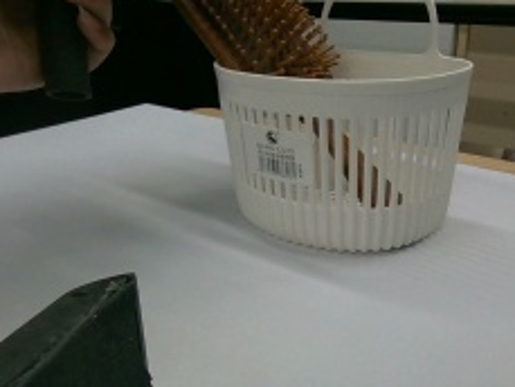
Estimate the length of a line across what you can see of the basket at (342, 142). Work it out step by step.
True size: about 15.4 cm
Opposite edges: (233, 183), (466, 100)
Size in pixels = sqrt((466 - 233)^2 + (183 - 100)^2) = 247 px
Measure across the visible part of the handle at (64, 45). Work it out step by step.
True size: about 2.6 cm
Opposite edges: (39, 48), (86, 43)
Size in pixels = sqrt((86 - 39)^2 + (48 - 43)^2) = 47 px
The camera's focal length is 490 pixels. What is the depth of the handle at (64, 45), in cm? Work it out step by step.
Depth = focal length * true size / size in pixels = 490 * 2.6 / 47 = 27.1 cm
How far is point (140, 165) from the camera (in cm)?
44.7
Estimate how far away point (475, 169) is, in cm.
43.2
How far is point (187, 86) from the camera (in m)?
1.29
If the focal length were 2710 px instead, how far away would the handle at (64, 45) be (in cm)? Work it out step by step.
Depth = focal length * true size / size in pixels = 2710 * 2.6 / 47 = 149.9 cm
